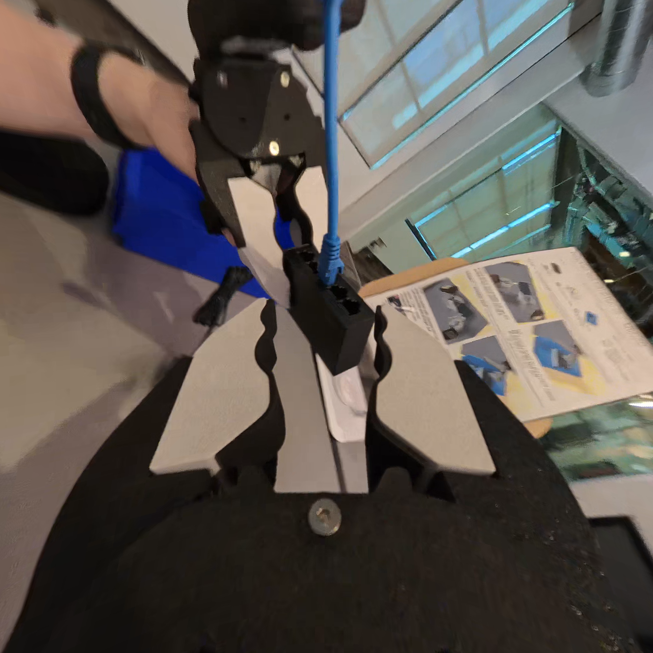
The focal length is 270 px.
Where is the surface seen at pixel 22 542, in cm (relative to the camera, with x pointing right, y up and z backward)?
(-21.2, -15.1, -19.1)

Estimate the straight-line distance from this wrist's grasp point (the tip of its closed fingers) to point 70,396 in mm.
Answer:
259

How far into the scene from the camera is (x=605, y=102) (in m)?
2.394

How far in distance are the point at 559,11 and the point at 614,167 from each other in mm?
1509

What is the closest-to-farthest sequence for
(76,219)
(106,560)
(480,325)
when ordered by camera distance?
(106,560) → (76,219) → (480,325)

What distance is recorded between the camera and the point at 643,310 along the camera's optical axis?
432.7 cm

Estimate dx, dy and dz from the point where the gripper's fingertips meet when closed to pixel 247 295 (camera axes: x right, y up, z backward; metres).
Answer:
(-0.143, 0.047, -0.355)

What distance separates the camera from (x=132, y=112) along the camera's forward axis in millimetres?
193

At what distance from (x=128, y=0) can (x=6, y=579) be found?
301.2 cm

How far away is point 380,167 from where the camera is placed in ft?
10.865

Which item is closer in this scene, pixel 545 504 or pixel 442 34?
pixel 545 504

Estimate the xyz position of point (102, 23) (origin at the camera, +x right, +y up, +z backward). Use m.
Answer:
(-1.389, 1.877, -1.696)

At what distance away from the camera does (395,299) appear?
0.536 m

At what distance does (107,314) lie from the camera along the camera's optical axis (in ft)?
0.976

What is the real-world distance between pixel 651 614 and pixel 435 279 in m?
0.934

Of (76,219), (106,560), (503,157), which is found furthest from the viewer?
(503,157)

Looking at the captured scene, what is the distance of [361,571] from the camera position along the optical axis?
4.2 cm

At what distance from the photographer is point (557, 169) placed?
4.034 meters

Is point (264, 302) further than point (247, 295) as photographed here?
No

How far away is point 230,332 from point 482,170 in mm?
4821

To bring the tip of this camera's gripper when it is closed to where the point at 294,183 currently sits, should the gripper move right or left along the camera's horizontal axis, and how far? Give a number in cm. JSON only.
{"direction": "left", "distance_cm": 2.2}

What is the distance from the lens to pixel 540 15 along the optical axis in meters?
2.427

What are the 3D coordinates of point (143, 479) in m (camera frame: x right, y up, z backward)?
(-0.038, -0.032, -0.057)

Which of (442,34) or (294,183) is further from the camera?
(442,34)

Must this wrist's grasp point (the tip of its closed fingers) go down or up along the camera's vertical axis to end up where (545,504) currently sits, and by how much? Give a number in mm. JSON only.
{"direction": "down", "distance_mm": 46}

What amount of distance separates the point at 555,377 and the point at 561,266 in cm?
23.1

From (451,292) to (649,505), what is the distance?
3993 mm
